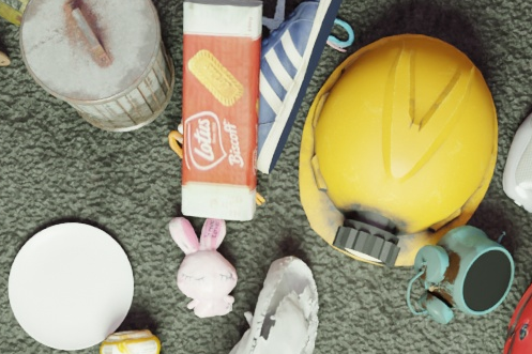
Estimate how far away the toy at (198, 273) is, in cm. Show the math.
Opposite edges: (184, 216), (200, 317)
Physical span across the view ≈ 10.7 cm
Apparent span = √((200 - 184)² + (317 - 216)²) = 102 px
Focal length ≈ 980 px
Distance = focal length · physical span / apparent span = 980 · 10.7 / 102 = 102.8 cm
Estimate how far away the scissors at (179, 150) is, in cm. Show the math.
Opposite edges: (168, 134), (260, 206)
Physical span across the view ≈ 12.4 cm
Apparent span = √((260 - 168)² + (206 - 134)²) = 117 px
Distance = focal length · physical span / apparent span = 980 · 12.4 / 117 = 103.9 cm
